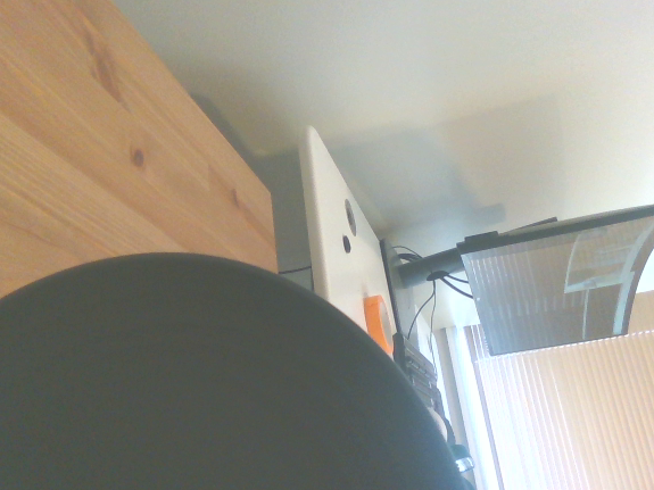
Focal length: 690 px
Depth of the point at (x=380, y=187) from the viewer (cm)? 153.1
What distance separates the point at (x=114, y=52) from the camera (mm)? 526
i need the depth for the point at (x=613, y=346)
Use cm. 248.8
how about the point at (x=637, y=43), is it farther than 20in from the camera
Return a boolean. true
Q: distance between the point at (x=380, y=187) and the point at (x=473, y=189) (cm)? 23.3
